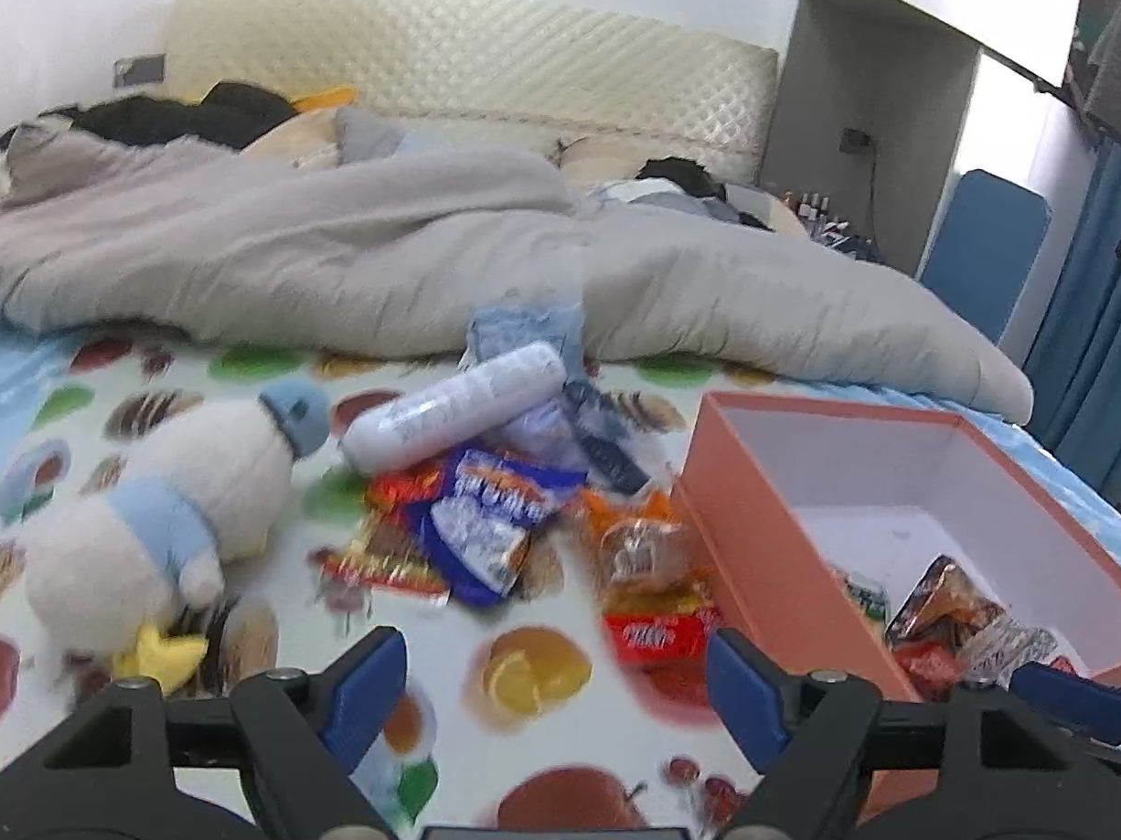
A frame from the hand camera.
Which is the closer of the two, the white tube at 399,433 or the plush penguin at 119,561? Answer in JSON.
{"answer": "plush penguin"}
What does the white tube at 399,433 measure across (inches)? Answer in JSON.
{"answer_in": 2.1}
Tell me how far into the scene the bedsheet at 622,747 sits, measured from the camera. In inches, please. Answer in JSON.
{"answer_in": 15.4}
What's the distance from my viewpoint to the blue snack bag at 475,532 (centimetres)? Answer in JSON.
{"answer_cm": 48.5}
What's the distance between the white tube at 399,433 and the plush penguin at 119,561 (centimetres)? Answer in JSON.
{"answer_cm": 26.7}
